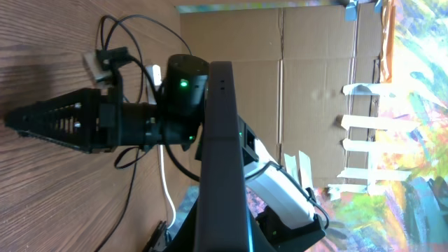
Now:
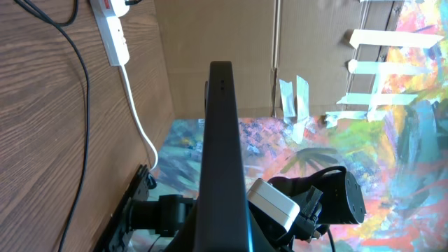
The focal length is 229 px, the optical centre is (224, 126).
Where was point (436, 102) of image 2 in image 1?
[431, 179]
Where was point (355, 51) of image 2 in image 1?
[347, 132]
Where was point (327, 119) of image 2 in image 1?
[330, 191]
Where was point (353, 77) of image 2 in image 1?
[348, 153]
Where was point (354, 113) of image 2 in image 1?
[355, 186]
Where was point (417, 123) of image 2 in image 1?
[418, 199]
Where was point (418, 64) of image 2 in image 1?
[405, 144]
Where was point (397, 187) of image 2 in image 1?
out of view
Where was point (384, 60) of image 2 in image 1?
[373, 140]
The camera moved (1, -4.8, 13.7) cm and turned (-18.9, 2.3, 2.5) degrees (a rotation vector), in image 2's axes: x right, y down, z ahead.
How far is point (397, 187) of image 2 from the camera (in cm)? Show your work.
Match in image 1: out of view, so can't triangulate
Depth by eye ≈ 120.1 cm
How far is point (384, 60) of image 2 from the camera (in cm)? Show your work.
Match in image 1: (373, 140)
Lens distortion: small
With the camera's turn undone = (373, 140) rotated by (18.9, -2.3, -2.5) degrees = (365, 57)
Shift in x = 365 - 384 = -19 px
Pixels from centre = 365 - 224 = 141 px
Depth = (focal length * move right - pixels from centre * move ahead) / shift = (229 * 1 - 141 * 13.7) / (-19) = (229 - 1931.7) / (-19) = -1702.7 / (-19) = 89.6 cm
